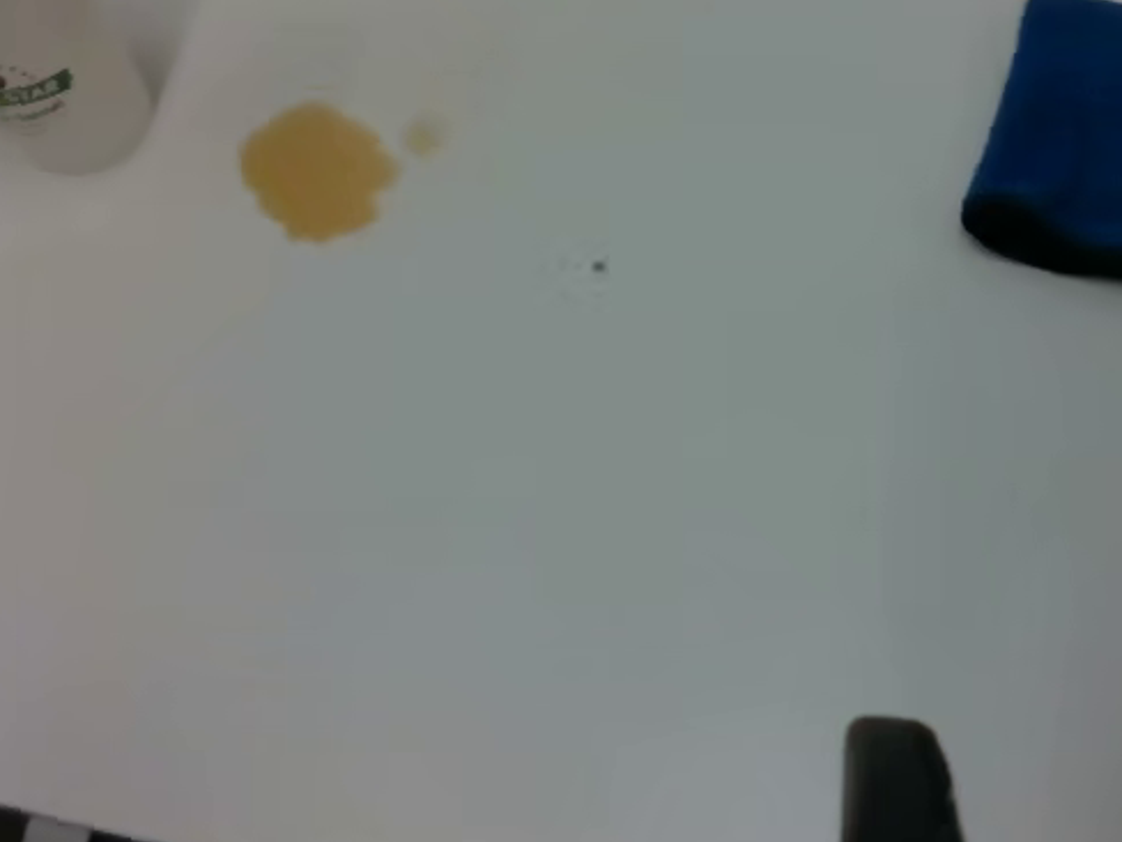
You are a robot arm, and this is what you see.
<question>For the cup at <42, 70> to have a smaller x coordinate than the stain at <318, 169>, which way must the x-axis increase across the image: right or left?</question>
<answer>right</answer>
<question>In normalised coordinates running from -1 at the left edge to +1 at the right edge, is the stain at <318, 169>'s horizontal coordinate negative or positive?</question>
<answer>negative</answer>
